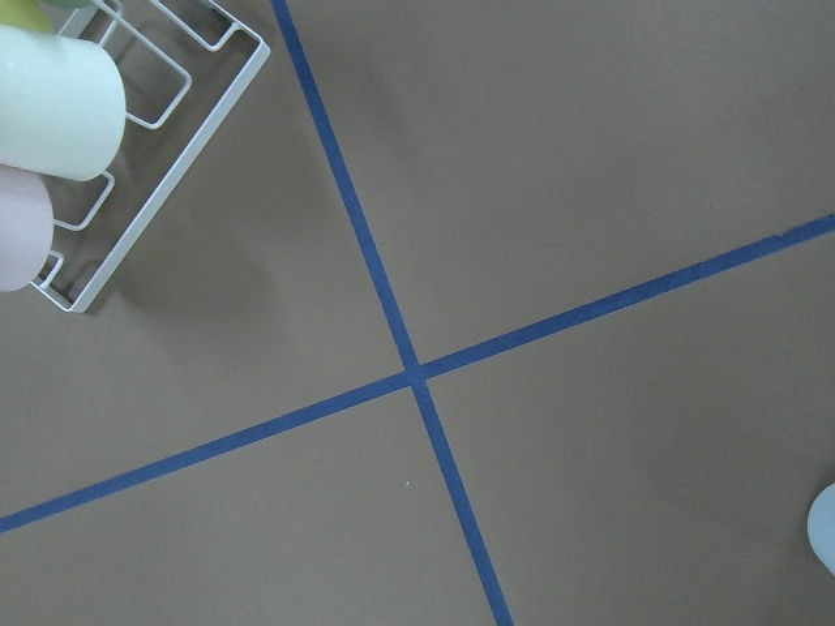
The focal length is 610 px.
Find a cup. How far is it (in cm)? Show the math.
Position in the image: (61, 90)
Endpoints: (63, 37), (63, 176)
Size in the image = 176 − 37 = 139 px
True size ≈ 7.0 cm
Depth = focal length × true size ÷ size in the image = 610 × 7.0 ÷ 139 = 30.7 cm
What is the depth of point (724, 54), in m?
0.367
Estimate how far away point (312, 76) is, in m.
0.404
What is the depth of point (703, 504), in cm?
35.6
